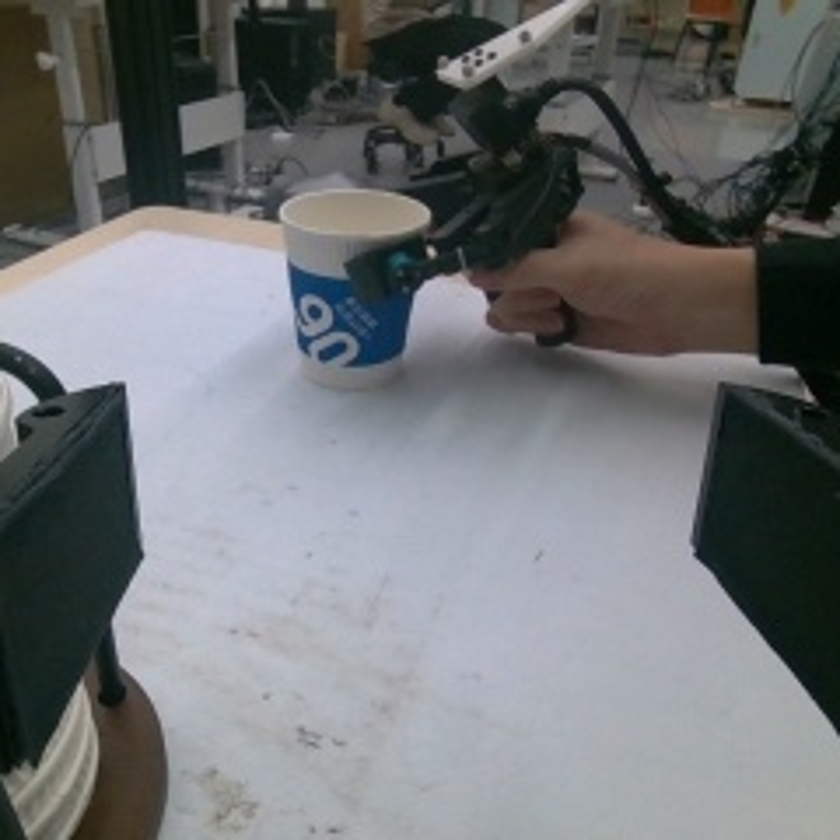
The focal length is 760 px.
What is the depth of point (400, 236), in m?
0.364
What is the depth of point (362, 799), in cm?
22.1
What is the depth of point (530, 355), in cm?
46.5
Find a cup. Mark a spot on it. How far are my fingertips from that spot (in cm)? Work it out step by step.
Where the fingertips would meet: pixel (415, 469), depth ≈ 11.4 cm
Cup: pixel (337, 334), depth ≈ 39.9 cm
Forward = object depth − fingertip depth = 39.9 − 11.4 = 28.5 cm
Right of the fingertips ≈ -1.6 cm
Down from the fingertips ≈ -5.2 cm
Straight-line distance = √(forward² + right² + down²) = √(28.5² + (-1.6)² + (-5.2)²) = 29.0 cm
